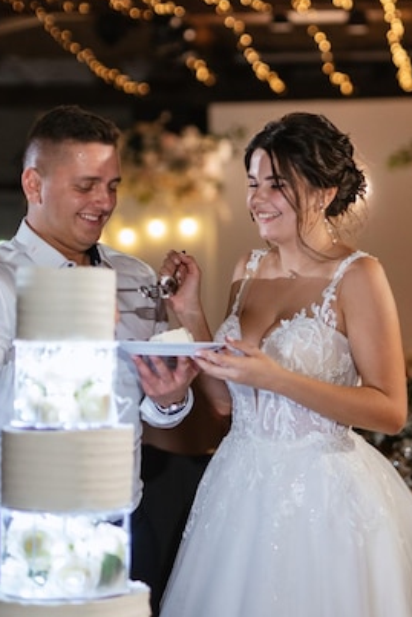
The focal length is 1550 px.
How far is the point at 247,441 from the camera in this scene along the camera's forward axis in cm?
360

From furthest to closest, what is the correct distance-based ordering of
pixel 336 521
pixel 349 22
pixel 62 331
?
pixel 349 22 > pixel 336 521 > pixel 62 331

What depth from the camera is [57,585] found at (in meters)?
2.31

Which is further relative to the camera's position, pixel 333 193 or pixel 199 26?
pixel 199 26

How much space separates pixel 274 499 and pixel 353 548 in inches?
8.3

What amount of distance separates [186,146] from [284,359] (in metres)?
8.95

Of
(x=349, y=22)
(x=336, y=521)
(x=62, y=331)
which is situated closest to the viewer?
(x=62, y=331)

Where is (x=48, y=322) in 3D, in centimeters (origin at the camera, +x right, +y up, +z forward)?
(-24, -2, 232)

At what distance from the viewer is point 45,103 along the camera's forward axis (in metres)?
15.7

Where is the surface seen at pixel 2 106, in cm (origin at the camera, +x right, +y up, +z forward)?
(-207, 206, 1573)

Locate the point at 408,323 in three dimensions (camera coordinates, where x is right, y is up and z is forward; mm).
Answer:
(1535, -116, 11757)

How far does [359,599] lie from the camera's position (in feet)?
10.8

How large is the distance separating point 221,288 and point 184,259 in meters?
8.90

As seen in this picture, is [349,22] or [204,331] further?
[349,22]

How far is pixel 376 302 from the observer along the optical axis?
11.3ft

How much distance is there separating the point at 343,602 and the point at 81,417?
1.17 metres

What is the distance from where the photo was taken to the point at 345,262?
3.54 m

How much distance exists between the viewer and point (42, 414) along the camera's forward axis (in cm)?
233

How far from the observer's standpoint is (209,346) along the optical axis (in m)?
2.77

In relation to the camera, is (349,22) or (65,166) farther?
(349,22)

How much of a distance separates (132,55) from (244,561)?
482 inches

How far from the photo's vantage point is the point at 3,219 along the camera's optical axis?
16.2 metres

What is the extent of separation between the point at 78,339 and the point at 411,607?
1.36 metres
